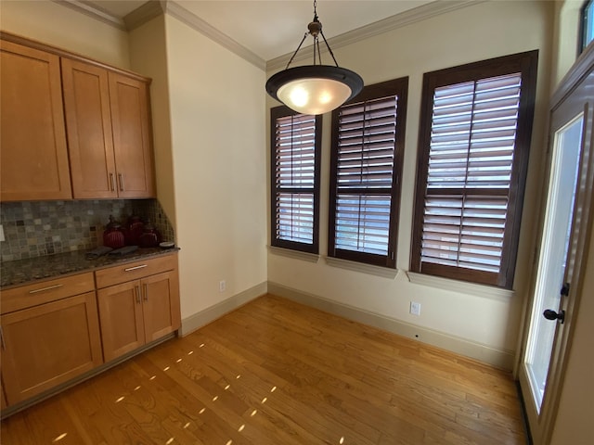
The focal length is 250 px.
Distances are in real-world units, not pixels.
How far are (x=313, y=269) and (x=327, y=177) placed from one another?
1143mm

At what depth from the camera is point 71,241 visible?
86.8 inches

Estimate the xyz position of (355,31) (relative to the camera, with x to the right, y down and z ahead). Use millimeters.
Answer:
(580, -1917, 2453)

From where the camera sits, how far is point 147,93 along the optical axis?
2.31 m

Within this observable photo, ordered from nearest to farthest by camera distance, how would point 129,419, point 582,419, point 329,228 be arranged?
1. point 582,419
2. point 129,419
3. point 329,228

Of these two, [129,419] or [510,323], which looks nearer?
[129,419]

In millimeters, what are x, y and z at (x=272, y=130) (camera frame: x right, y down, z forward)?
(-321, -1204, 3197)

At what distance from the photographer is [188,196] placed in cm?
243

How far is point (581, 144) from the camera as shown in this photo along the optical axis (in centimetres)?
121

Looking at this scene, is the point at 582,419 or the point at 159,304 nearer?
the point at 582,419

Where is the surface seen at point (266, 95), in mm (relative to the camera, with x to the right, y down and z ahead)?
(-394, -1654, 3201)

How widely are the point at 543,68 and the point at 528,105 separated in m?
0.26

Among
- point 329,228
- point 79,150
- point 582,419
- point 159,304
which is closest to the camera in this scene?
point 582,419

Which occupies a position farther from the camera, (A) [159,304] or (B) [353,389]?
(A) [159,304]

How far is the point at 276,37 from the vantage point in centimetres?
261

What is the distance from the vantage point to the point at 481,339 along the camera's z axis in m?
2.13

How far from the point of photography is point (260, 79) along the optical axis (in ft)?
10.2

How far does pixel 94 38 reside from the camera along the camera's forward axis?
222 centimetres

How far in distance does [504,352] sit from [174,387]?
8.73ft

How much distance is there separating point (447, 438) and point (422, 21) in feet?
10.4

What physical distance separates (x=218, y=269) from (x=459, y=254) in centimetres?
243

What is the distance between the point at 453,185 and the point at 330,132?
1336 millimetres

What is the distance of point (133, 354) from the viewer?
7.16 ft
